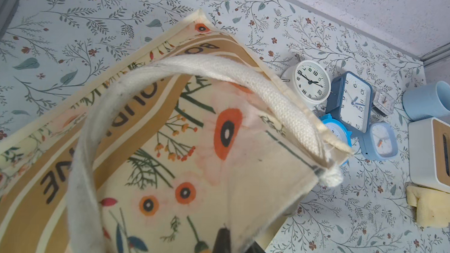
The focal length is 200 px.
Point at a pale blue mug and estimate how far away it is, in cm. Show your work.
Location: (429, 100)
Opposite edges: (425, 85), (434, 116)
Size in the image = √((434 − 425)² + (116 − 85)²) = 32 px
Actual size ≈ 8.9 cm
Depth = focal length × actual size ÷ size in the image = 200 × 8.9 ÷ 32 = 55.6 cm
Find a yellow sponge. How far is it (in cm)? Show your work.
Location: (437, 205)
Opposite edges: (428, 226), (436, 190)
Size in the image = √((436 − 428)² + (226 − 190)²) = 37 px
Actual size ≈ 9.3 cm
Depth = focal length × actual size ÷ size in the image = 200 × 9.3 ÷ 37 = 50.3 cm
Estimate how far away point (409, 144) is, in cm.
58.5
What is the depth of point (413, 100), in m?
0.60
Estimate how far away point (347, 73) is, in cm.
50.4
